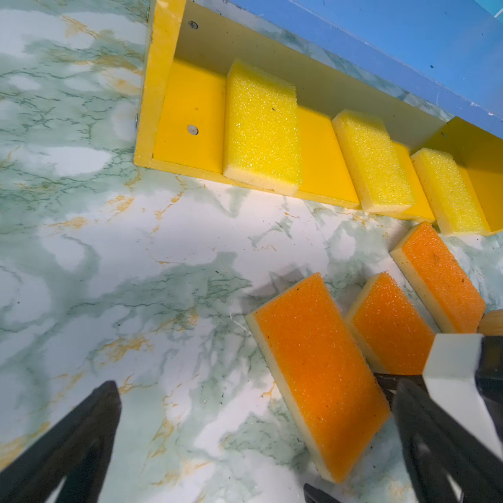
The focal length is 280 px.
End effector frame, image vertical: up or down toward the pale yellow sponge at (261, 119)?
up
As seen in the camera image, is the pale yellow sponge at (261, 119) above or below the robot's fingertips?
above
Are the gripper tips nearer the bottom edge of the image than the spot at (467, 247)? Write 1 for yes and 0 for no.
1
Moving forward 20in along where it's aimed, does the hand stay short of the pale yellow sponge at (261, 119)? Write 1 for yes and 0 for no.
0
